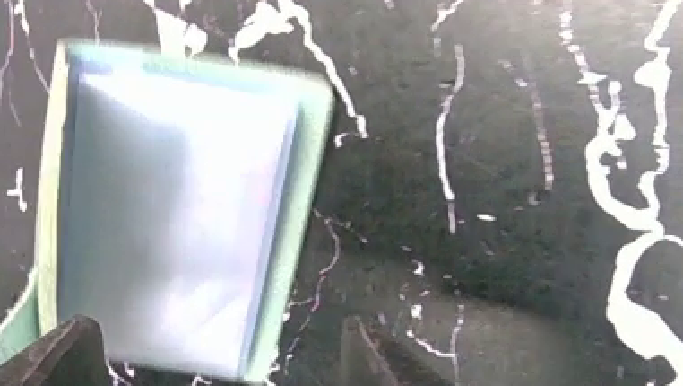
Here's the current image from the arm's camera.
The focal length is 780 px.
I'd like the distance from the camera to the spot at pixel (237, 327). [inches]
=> 10.2 in, roughly.
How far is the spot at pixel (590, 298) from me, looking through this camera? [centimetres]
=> Depth: 22.8 cm.
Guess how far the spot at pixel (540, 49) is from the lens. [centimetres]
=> Close to 22.3 cm.
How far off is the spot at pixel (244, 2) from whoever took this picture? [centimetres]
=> I'd estimate 24.6 cm.
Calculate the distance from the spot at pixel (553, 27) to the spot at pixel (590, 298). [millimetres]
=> Roughly 76 mm in a straight line.
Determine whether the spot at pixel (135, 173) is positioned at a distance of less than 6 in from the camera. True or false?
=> False
